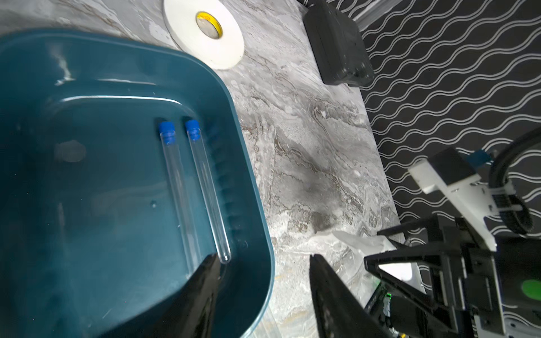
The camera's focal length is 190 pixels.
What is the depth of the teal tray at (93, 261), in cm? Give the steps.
True size ≈ 21.4 cm
Edges: (137, 42), (137, 315)
Size in the image = 315 - 42 = 273 px
Distance from the camera = focal length × true size / size in the image = 190 × 21.4 / 273 = 14.9 cm
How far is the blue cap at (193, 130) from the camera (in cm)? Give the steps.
True size ≈ 2.2 cm
Edges: (190, 120), (196, 139)
Size in the image = √((196 - 190)² + (139 - 120)²) = 20 px
Distance from the camera = focal length × true size / size in the image = 190 × 2.2 / 20 = 20.9 cm
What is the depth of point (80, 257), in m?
0.149
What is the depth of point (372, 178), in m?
0.561
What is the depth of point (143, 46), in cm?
15.5
